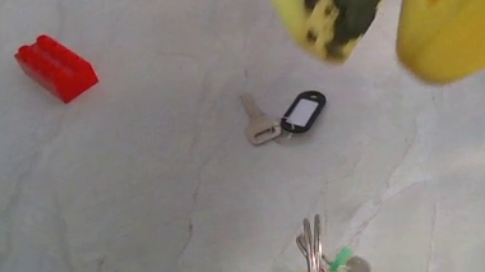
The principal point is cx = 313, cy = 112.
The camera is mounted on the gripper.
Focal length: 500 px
(1) position of the small silver metal key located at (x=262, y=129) wrt camera, x right, y down, z forward, units centimetres?
Solution: (-3.6, 1.2, 35.6)
